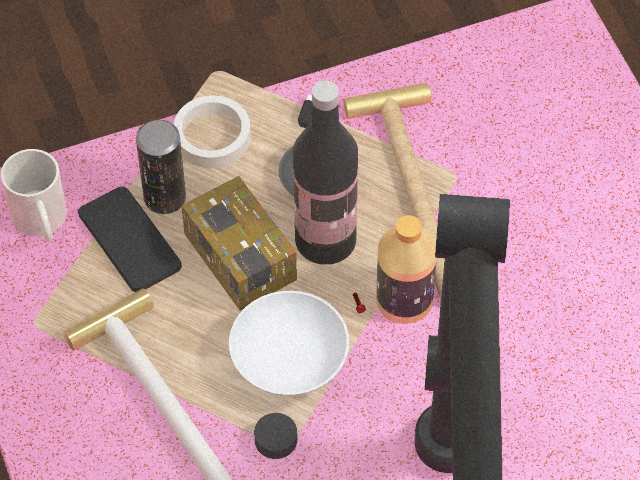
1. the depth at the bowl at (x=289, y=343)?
2.48 m.
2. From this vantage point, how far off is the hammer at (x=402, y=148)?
Roughly 2.61 m.
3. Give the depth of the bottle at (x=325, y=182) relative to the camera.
2.40 m from the camera.
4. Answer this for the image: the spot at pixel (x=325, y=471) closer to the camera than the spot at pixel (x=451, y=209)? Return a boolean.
false
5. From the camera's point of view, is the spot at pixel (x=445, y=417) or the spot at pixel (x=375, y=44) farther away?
The spot at pixel (x=375, y=44).
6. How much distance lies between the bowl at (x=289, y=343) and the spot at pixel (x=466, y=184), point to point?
Around 0.32 m, point to point.
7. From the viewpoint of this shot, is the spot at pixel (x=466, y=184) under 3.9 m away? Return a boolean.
true
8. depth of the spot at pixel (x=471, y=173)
The depth is 2.62 m.
